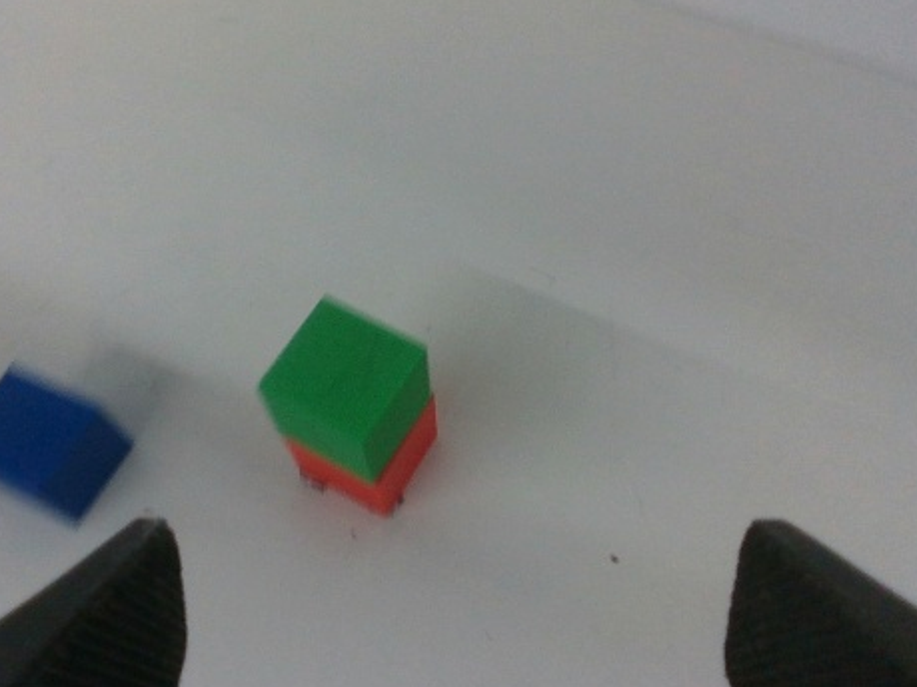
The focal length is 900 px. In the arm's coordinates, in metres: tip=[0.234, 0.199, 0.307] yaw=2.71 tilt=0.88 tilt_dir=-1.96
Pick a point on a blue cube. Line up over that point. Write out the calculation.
Blue cube: pixel (38, 438)
Where the gripper would land: below the picture
Offset right in the picture ≈ -0.184 m
Offset up in the picture ≈ 0.137 m
Picture right, in the arm's axes = (cos(yaw), sin(yaw)) = (cos(2.71), sin(2.71)) = (-0.908, 0.418)
Picture up, in the arm's axes = (-sin(yaw), cos(yaw)) = (-0.418, -0.908)
Move = offset right × picture right + offset up × picture up = -0.184 × (-0.908, 0.418) + 0.137 × (-0.418, -0.908) = (0.110, -0.201) m
Target = tip + move = (0.234, 0.199) + (0.110, -0.201) = (0.344, -0.002) m
Distance to move = √(0.110² + (-0.201)²) = 0.229 m
Lined up before moving (within 0.02 m)? 0.229 ≥ 0.02, so no
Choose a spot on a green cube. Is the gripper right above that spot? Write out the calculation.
Green cube: pixel (346, 390)
Where the gripper would land: below the picture
Offset right in the picture ≈ -0.041 m
Offset up in the picture ≈ 0.131 m
Picture right, in the arm's axes = (cos(yaw), sin(yaw)) = (cos(2.71), sin(2.71)) = (-0.908, 0.418)
Picture up, in the arm's axes = (-sin(yaw), cos(yaw)) = (-0.418, -0.908)
Move = offset right × picture right + offset up × picture up = -0.041 × (-0.908, 0.418) + 0.131 × (-0.418, -0.908) = (-0.018, -0.136) m
Target = tip + move = (0.234, 0.199) + (-0.018, -0.136) = (0.216, 0.063) m
Distance to move = √((-0.018)² + (-0.136)²) = 0.137 m
Lined up (within 0.02 m)? 0.137 ≥ 0.02, so no
